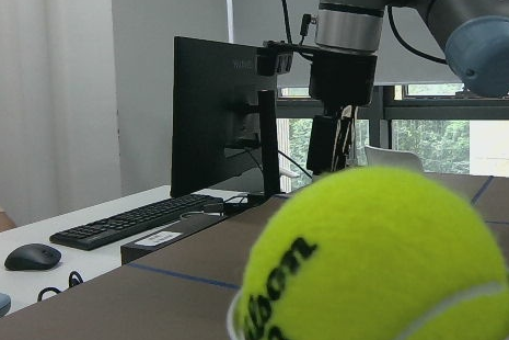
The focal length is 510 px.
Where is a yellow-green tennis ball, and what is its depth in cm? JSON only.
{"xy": [376, 273], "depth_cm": 11.9}
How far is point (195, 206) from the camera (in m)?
1.38
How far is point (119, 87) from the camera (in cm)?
222.6
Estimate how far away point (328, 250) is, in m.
0.12
